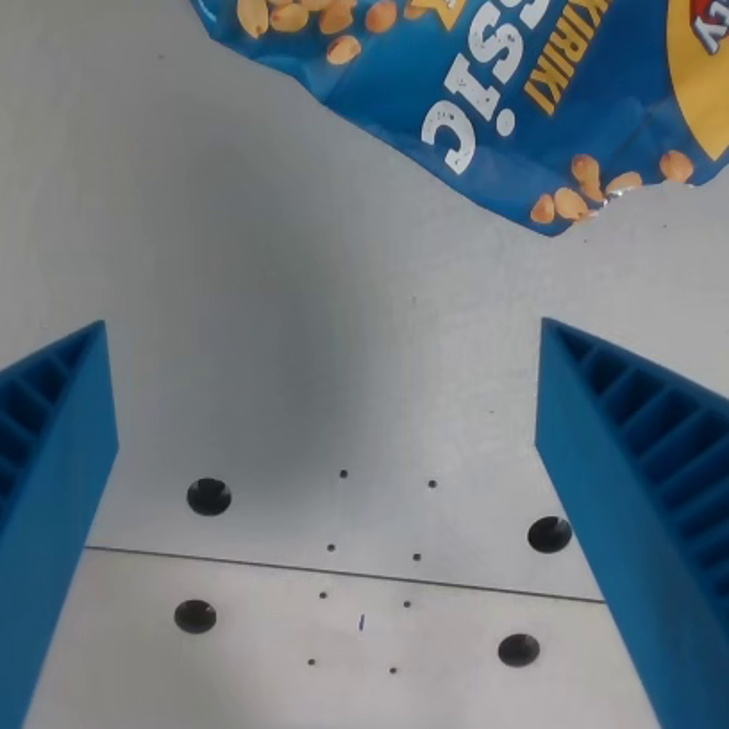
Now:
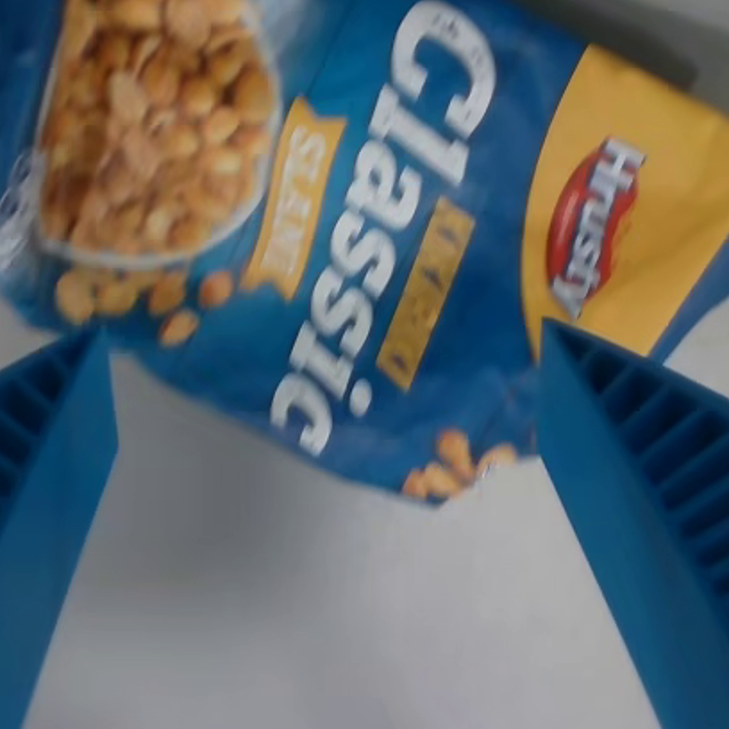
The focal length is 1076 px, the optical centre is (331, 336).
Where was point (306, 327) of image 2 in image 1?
[461, 56]
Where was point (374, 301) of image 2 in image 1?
[527, 34]
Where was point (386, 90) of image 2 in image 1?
out of view
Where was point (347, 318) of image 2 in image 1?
[500, 49]
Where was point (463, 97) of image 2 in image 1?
out of view
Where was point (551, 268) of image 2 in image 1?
[694, 9]
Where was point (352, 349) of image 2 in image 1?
[502, 78]
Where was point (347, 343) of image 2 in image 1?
[498, 73]
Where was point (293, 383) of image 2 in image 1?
[445, 107]
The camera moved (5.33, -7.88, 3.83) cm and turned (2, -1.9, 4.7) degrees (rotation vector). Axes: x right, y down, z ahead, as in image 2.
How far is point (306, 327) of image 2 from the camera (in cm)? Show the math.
Match in image 1: (461, 56)
Lens distortion: small
Without the rotation = (461, 56) rotated by (-2, 1.9, -4.7) degrees = (474, 84)
Shift in y = 84 - 327 = -243 px
Pixels from centre = 84 - 336 = -252 px
Depth = (focal length * move down - pixels from centre * move ahead) / shift = (1076 * (-7.88) - (-252) * 3.83) / (-243) = (-8478.88 - (-965.16)) / (-243) = -7513.72 / (-243) = 30.9 cm
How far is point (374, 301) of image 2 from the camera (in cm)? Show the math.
Match in image 1: (527, 34)
Lens distortion: small
Without the rotation = (527, 34) rotated by (-2, 1.9, -4.7) degrees = (538, 56)
Shift in y = 56 - 301 = -245 px
Pixels from centre = 56 - 336 = -280 px
Depth = (focal length * move down - pixels from centre * move ahead) / shift = (1076 * (-7.88) - (-280) * 3.83) / (-245) = (-8478.88 - (-1072.4)) / (-245) = -7406.48 / (-245) = 30.2 cm
